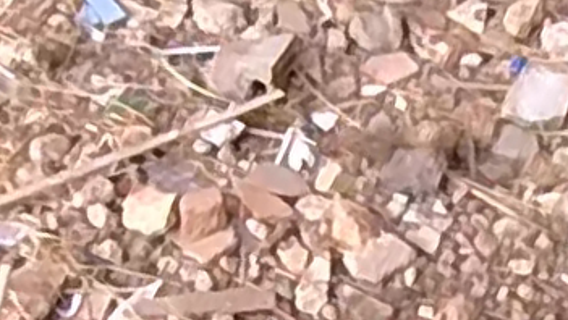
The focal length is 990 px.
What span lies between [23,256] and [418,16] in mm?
782

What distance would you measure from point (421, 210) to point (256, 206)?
209 mm

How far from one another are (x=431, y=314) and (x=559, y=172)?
317mm

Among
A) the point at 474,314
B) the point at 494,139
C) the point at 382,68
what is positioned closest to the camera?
the point at 474,314

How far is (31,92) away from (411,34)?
0.59 metres

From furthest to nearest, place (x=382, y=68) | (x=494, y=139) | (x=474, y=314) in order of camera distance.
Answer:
(x=382, y=68) → (x=494, y=139) → (x=474, y=314)

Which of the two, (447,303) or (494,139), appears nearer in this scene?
(447,303)

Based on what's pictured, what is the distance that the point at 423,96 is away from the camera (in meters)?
1.49

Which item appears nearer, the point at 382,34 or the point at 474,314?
the point at 474,314

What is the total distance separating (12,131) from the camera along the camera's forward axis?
1.35 meters

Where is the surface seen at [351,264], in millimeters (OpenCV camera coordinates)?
(81, 125, 1181)

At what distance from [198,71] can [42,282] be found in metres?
0.49

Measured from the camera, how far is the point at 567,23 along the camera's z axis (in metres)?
1.62

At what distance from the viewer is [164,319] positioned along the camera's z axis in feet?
3.65

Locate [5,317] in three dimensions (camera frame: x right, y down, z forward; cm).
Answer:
(-30.0, 17.0, 105.7)

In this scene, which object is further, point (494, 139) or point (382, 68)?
point (382, 68)

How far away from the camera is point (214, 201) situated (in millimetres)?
1231

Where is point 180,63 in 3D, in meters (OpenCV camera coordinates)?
(-0.158, -0.146, 1.528)

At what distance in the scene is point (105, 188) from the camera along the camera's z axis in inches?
49.58

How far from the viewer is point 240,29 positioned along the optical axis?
1603mm

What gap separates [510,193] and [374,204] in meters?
0.19

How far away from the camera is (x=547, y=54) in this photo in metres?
1.57

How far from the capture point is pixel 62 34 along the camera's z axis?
5.189ft
